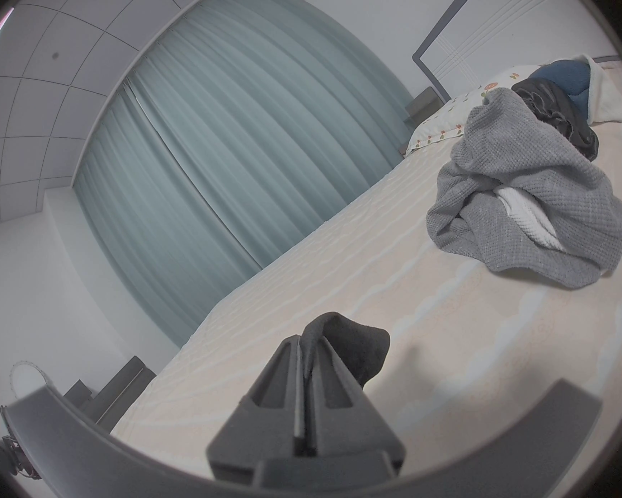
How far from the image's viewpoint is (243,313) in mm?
572

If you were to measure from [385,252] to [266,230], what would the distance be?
43.13 inches

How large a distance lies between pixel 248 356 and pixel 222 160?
4.253 feet

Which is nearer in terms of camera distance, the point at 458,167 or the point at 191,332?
the point at 458,167

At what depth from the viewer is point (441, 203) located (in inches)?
7.66

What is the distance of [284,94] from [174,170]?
1.019 metres

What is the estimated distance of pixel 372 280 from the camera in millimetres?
260

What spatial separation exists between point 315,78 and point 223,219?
121.3 cm

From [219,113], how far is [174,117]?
1.436ft

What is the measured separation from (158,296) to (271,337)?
6.451 feet

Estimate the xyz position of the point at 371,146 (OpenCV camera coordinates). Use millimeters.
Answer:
(410, -672, 1108)

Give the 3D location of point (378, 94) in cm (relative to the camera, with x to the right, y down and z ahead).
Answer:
(51.1, -111.3, 105.7)

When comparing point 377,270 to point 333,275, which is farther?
point 333,275

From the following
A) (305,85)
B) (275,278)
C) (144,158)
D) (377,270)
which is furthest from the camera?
(144,158)

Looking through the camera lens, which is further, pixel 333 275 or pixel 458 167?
pixel 333 275

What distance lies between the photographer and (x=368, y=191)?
0.866 m

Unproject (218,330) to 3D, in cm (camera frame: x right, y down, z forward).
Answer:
(-31.8, 28.7, 57.1)

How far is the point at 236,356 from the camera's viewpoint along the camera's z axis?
12.76 inches

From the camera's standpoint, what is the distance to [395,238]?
1.019 feet

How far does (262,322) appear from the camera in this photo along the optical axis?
1.283 ft

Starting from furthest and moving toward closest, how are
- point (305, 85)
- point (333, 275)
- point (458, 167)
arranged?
point (305, 85), point (333, 275), point (458, 167)

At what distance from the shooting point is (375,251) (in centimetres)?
32.4

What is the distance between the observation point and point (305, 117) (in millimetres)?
1065
